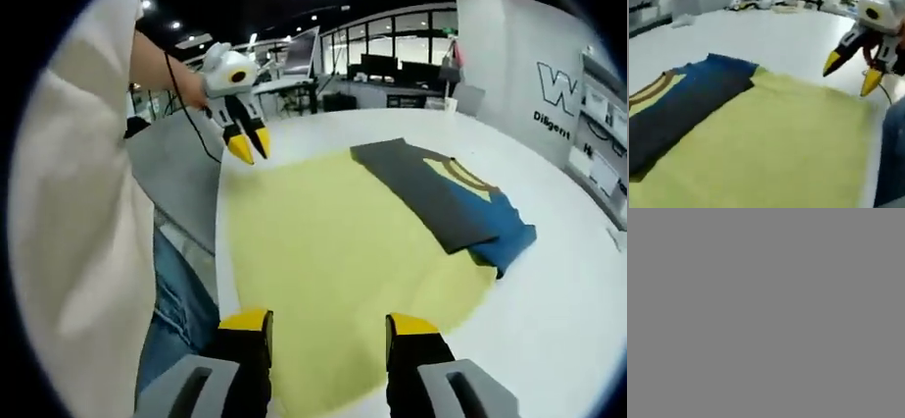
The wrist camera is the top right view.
> Which sits closer to the camera, the yellow template seen at <771, 168> or the folded garment seen at <668, 116>, in this frame?
yellow template
> whether pixel <631, 151> is farther from the viewer than pixel <862, 138>
nope
> What's the camera's distance to pixel <717, 191> (inches)? Number only.
7.1
> Measure how far pixel <791, 91> and pixel <631, 151> are from each other. Measure in inches. Number only.
11.2
> What distance is pixel <825, 26> from the camera at (inches)? Number only.
38.8
> i need the depth for pixel <809, 133>
Measure in inches. Number only.
10.2
